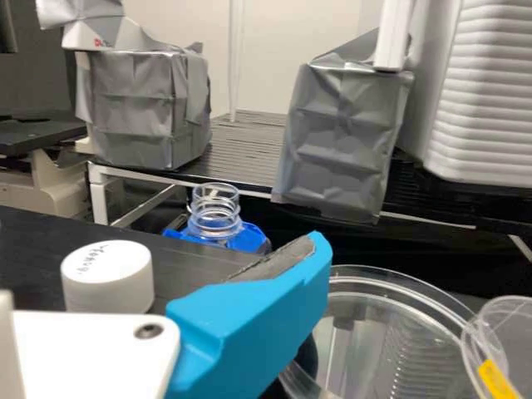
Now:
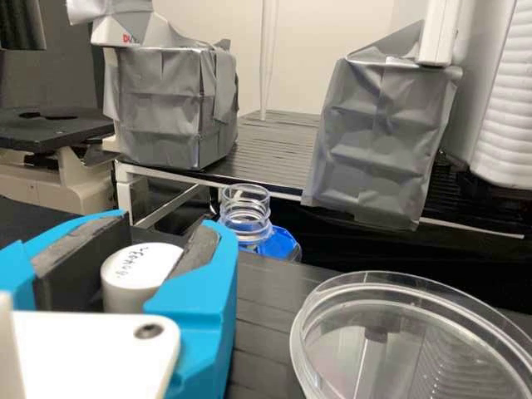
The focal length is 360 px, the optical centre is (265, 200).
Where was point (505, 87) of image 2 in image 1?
[452, 90]
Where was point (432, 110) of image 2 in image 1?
[388, 111]
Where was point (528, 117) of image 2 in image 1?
[470, 118]
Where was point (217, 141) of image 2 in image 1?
[190, 142]
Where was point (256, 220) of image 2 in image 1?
[226, 217]
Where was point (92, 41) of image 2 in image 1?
[64, 45]
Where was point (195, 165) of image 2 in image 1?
[169, 166]
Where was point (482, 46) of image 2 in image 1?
[433, 51]
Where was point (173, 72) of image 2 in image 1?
[145, 75]
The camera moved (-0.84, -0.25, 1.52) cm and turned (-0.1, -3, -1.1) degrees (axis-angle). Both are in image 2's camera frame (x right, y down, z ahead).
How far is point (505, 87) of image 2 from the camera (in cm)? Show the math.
Same point in image 1: (452, 90)
Lens distortion: small
Corrected for the turn = (452, 90) rotated by (0.1, 3, 1.1) degrees = (479, 90)
Shift in x = 479 − 505 = -26 px
Pixels from centre = 479 − 265 = 214 px
Depth = (focal length × move right − pixels from centre × move ahead) / shift = (360 × (-0.84) − 214 × 1.52) / (-26) = (-302.4 − 325.28) / (-26) = -627.68 / (-26) = 24.1 cm
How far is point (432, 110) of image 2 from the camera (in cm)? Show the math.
Same point in image 1: (388, 111)
Lens distortion: small
Corrected for the turn = (388, 111) rotated by (0.1, 3, 1.1) degrees = (411, 111)
Shift in x = 411 − 432 = -21 px
Pixels from centre = 411 − 265 = 146 px
Depth = (focal length × move right − pixels from centre × move ahead) / shift = (360 × (-0.84) − 146 × 1.52) / (-21) = (-302.4 − 221.92) / (-21) = -524.32 / (-21) = 25.0 cm
